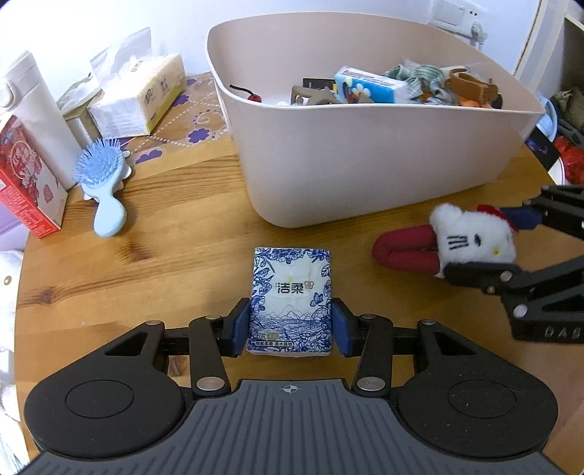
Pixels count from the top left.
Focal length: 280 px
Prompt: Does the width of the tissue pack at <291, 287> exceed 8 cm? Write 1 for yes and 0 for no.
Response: 0

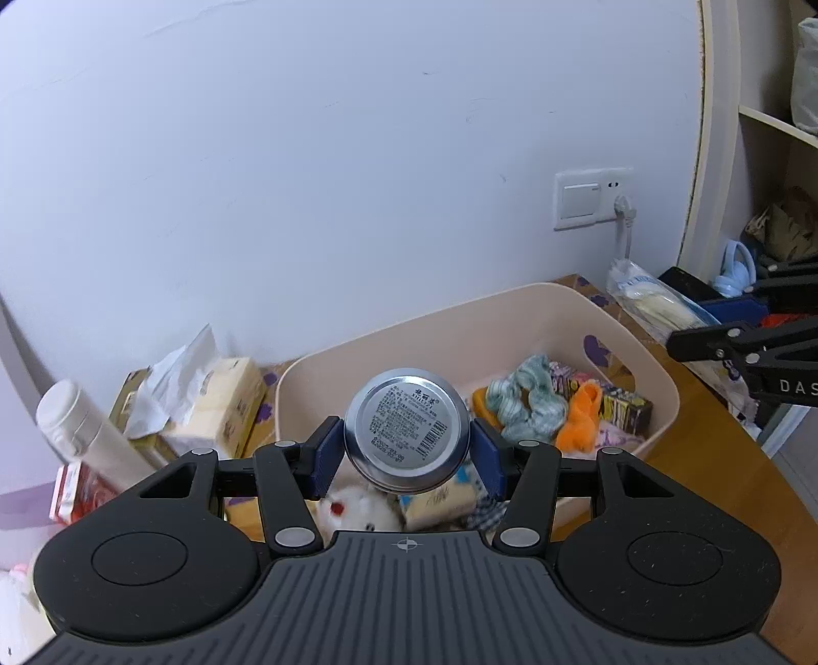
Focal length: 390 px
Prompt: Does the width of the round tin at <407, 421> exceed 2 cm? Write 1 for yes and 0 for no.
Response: 1

